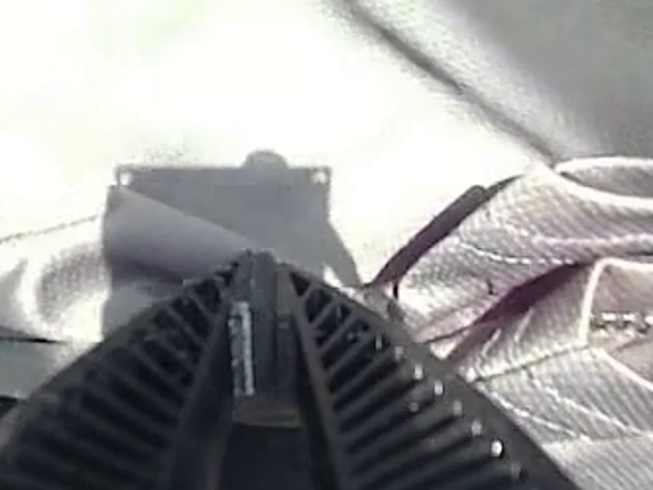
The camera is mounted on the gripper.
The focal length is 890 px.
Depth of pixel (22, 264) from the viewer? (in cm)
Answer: 15.7 cm.
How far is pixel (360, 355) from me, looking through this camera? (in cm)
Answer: The camera is 11.2 cm from pixel (360, 355).
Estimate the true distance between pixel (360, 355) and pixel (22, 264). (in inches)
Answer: Somewhere around 2.9 in.
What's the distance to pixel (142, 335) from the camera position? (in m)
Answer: Pixel (142, 335) sits about 0.114 m away.
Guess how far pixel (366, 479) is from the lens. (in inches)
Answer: 3.7 in or so.
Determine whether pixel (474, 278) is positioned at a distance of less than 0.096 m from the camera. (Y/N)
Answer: N
